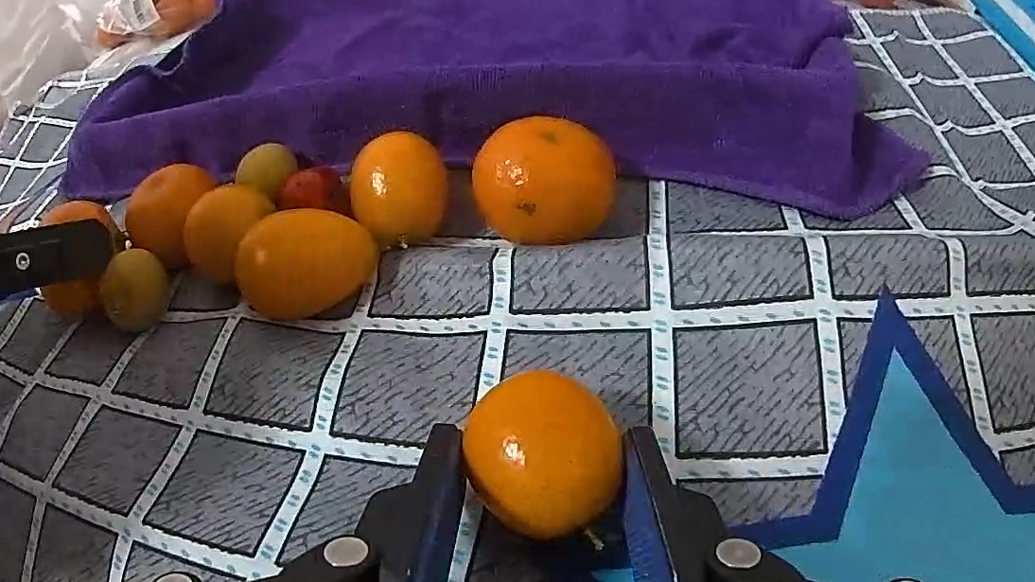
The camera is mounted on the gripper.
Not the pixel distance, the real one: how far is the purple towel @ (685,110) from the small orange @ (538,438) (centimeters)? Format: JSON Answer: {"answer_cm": 11.8}
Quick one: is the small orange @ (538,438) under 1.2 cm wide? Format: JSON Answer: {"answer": false}
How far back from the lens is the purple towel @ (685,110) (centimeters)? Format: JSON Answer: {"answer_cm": 17.2}
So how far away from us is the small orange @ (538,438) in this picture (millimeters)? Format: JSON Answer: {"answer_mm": 102}
